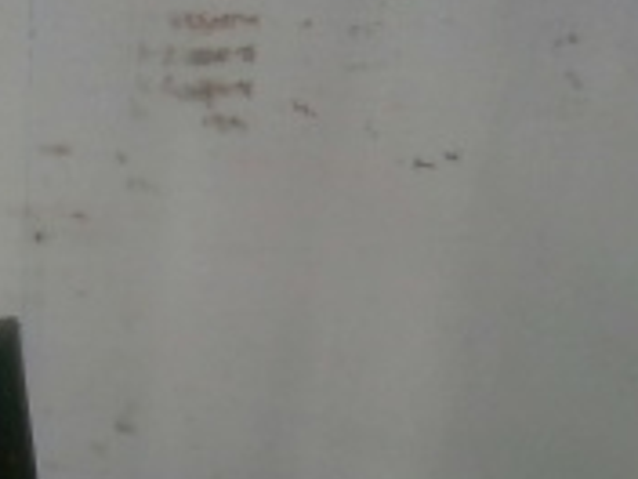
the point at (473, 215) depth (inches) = 10.7
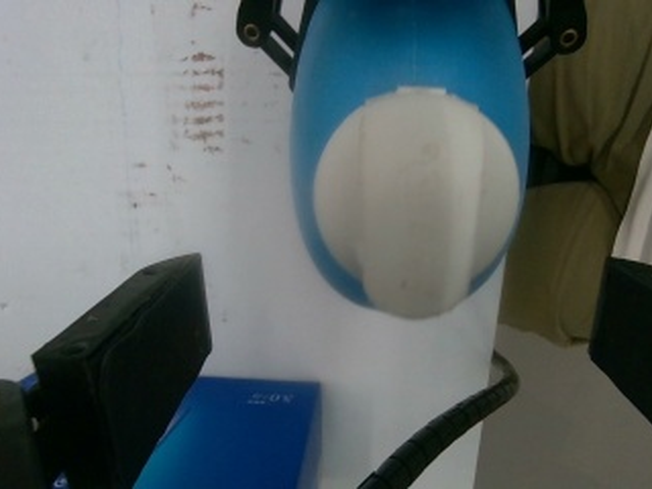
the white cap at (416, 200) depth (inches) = 2.4
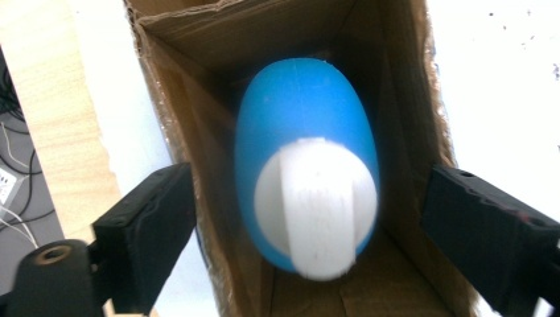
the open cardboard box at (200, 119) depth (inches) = 5.4
